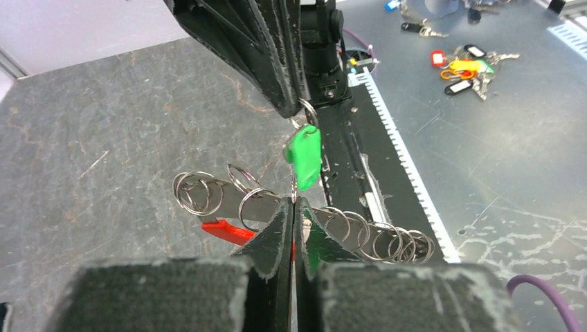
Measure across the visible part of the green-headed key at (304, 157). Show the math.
Real size ≈ 2.2 cm
Endpoints: (285, 158), (320, 157)
Size in pixels = √((320 − 285)² + (158 − 157)²) = 35 px
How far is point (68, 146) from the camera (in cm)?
57.1
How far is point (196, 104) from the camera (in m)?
0.584
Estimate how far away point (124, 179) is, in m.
0.498
